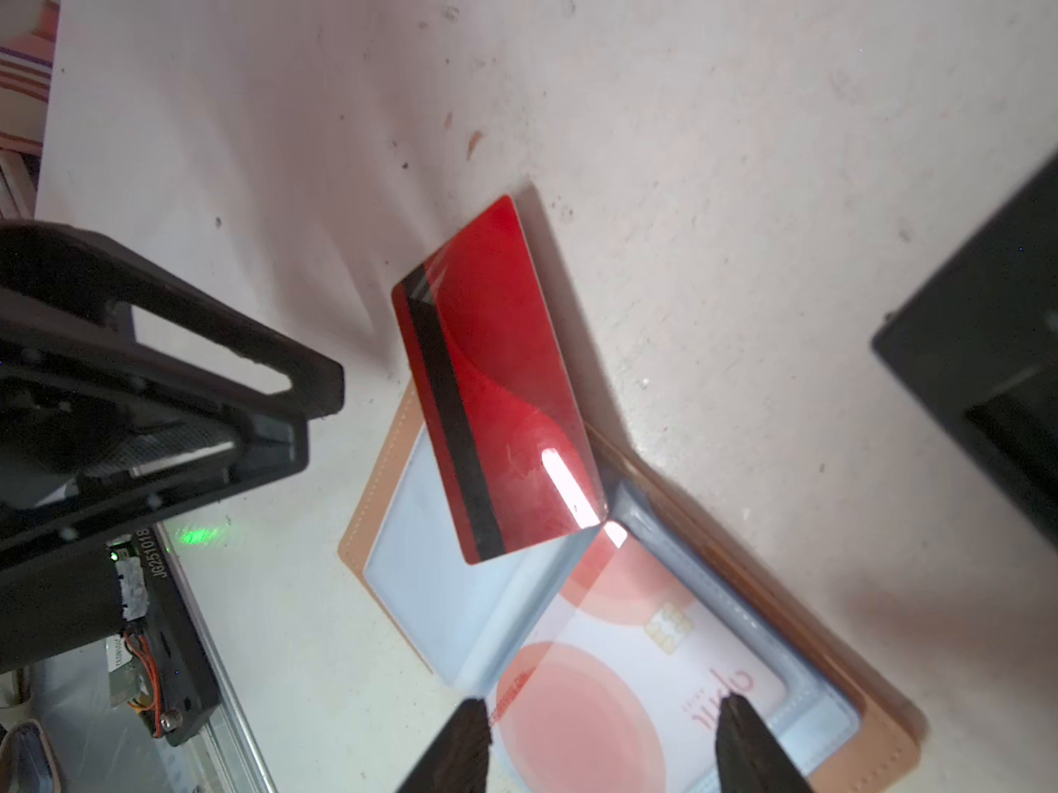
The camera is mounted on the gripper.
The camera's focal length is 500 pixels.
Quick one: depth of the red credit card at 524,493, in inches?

5.4 in

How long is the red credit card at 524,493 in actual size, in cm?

8.4 cm

